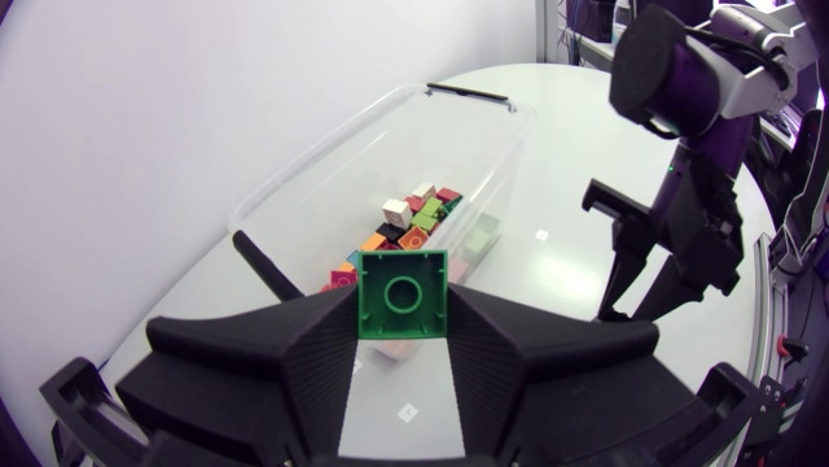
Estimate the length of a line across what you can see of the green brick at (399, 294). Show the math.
Real span ≈ 3.2 cm
Edges: (399, 251), (399, 339)
Apparent span = 339 − 251 = 88 px
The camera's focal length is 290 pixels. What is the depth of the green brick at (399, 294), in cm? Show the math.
Distance = focal length × real span / apparent span = 290 × 3.2 / 88 = 10.5 cm
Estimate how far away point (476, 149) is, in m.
0.350
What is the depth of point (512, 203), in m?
0.421
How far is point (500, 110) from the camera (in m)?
0.289
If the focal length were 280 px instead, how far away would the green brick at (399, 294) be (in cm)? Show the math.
Distance = focal length × real span / apparent span = 280 × 3.2 / 88 = 10.2 cm
